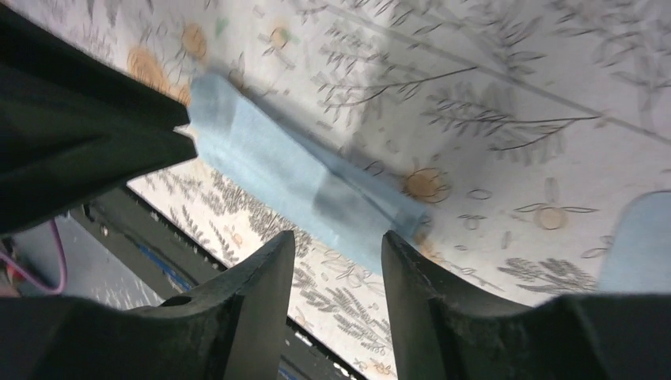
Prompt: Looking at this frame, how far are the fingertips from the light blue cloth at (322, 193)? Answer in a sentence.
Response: The Euclidean distance from the gripper fingertips to the light blue cloth at (322, 193) is 1.2 inches.

